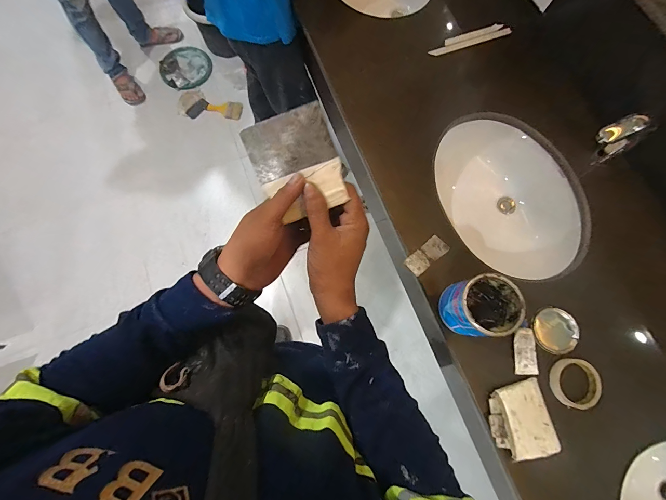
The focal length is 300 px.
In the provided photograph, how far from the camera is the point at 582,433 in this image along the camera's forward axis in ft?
2.680

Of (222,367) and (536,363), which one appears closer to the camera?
(222,367)

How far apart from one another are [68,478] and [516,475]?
48.01 inches

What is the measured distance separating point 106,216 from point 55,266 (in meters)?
0.444

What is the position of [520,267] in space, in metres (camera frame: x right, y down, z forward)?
(0.521, 0.048, 0.832)

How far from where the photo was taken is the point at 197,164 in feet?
6.172

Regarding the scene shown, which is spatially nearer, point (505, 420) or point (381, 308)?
point (505, 420)

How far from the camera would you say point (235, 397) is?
27.5 cm

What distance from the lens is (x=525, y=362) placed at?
613 millimetres

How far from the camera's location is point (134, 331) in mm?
306

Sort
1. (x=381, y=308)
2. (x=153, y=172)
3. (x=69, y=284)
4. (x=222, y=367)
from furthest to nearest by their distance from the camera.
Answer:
1. (x=153, y=172)
2. (x=69, y=284)
3. (x=381, y=308)
4. (x=222, y=367)

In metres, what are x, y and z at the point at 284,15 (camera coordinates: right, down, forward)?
(-0.136, -0.658, 0.842)

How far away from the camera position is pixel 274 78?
101.6cm

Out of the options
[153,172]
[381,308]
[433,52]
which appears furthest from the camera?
[153,172]

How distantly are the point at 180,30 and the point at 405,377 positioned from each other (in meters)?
2.376

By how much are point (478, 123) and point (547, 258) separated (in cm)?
42.5

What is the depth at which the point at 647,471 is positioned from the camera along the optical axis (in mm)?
745

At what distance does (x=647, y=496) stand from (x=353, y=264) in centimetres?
106.1

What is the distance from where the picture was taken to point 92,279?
62.58 inches

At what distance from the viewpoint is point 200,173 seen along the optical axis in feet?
6.240

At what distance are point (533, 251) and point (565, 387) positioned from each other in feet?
1.236

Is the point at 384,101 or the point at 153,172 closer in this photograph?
the point at 384,101

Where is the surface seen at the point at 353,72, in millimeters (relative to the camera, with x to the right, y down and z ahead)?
(58, -504, 852)
